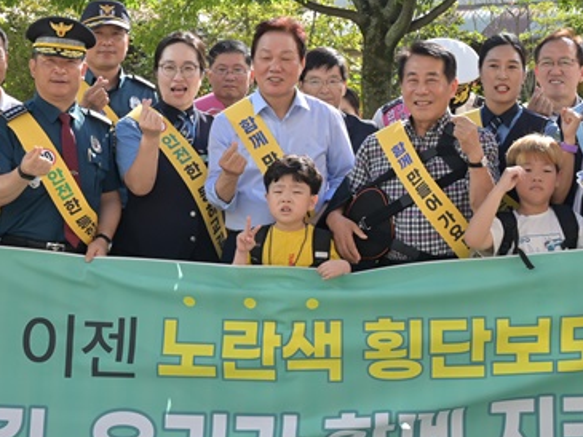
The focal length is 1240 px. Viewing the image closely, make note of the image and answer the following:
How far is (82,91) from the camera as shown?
708 cm

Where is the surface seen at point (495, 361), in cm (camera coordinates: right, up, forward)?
(87, -61, 539)

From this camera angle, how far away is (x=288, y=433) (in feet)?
17.5

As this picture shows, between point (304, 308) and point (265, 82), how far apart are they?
1.21m

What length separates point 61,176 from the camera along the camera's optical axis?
5642 millimetres

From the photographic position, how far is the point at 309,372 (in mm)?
5413

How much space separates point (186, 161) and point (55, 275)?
1.05 meters

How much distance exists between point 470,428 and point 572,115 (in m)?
1.52

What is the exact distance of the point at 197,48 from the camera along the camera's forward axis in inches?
256

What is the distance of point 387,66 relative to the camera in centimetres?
1762

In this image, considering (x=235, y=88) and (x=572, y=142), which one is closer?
(x=572, y=142)

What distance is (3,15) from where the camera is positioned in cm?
2350

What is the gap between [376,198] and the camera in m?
5.78

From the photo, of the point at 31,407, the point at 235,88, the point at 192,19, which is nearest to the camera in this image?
the point at 31,407

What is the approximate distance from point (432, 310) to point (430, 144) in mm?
806

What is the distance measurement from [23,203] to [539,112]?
2856 millimetres

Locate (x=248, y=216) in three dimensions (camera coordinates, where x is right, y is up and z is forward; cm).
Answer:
(-21, 1, 596)

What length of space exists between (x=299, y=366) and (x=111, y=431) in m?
0.86

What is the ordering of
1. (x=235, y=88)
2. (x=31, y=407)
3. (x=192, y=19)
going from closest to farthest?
(x=31, y=407), (x=235, y=88), (x=192, y=19)

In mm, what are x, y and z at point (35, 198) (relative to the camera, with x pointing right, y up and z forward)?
(-1181, 92, 5677)

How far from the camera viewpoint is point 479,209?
5.49 meters

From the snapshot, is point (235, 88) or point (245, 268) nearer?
point (245, 268)
